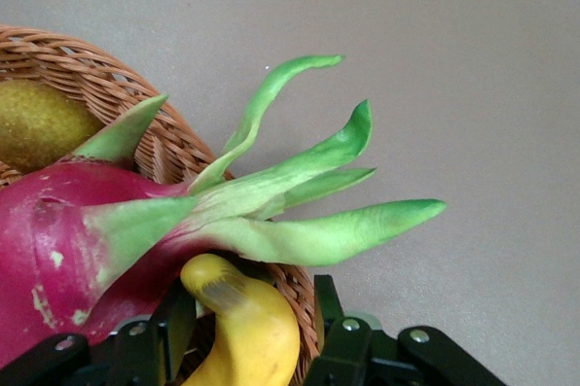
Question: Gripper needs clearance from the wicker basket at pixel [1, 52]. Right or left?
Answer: right

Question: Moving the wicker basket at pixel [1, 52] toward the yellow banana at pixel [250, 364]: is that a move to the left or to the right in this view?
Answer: right

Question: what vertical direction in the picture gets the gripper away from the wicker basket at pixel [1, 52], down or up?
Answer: down

